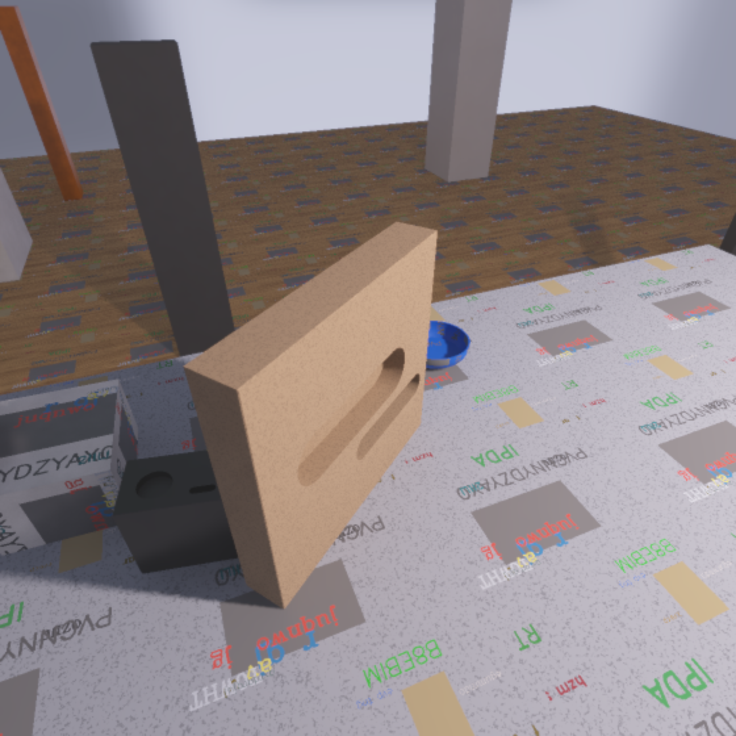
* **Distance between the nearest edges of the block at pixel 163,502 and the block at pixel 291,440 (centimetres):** 1.2 cm
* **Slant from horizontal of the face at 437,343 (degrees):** 2°
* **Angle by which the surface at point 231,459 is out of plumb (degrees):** 0°
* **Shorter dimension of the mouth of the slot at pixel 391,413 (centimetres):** 2.0 cm
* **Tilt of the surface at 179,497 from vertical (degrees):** 89°
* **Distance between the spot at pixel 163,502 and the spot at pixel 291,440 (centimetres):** 10.4 cm
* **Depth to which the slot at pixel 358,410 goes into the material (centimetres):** 1.6 cm
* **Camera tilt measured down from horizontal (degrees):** 37°
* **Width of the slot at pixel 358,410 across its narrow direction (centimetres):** 3.7 cm
